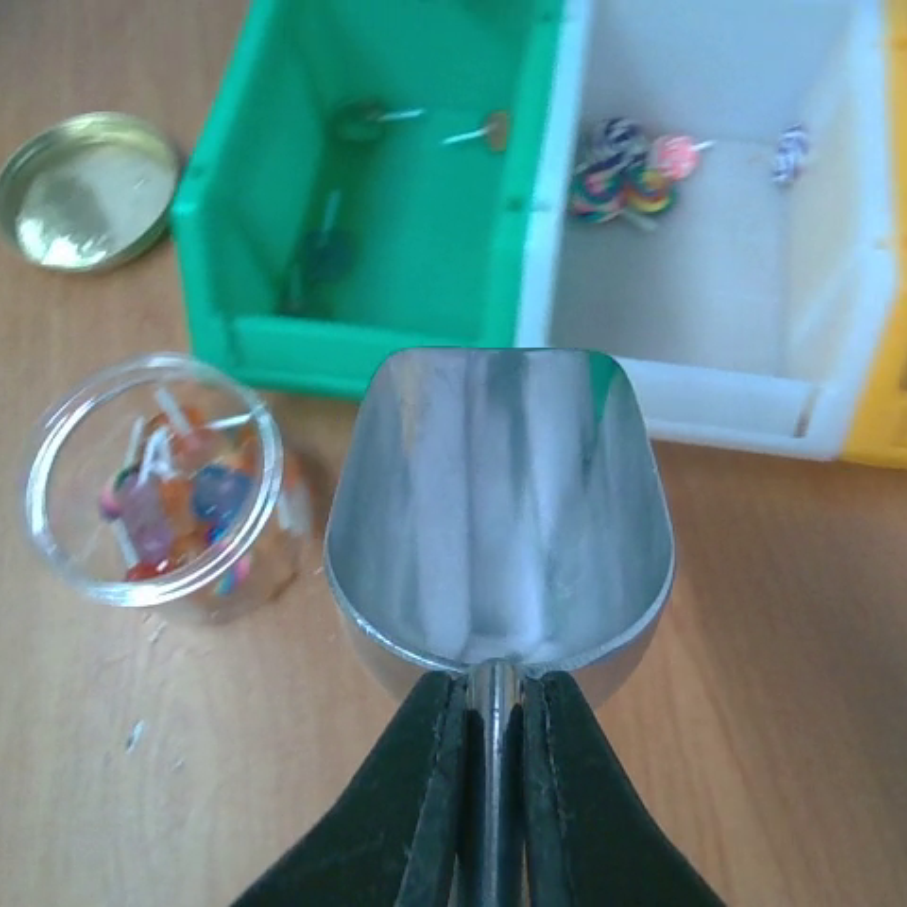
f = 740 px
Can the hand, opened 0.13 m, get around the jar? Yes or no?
yes
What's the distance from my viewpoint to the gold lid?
0.350 m
